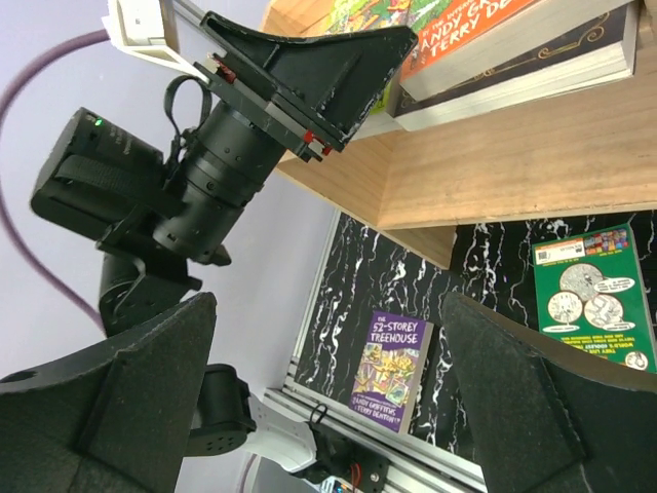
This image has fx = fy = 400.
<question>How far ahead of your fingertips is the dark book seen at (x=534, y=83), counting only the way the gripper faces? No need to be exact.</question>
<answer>14 centimeters or so.</answer>
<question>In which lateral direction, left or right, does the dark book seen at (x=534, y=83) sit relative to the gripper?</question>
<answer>Right.</answer>
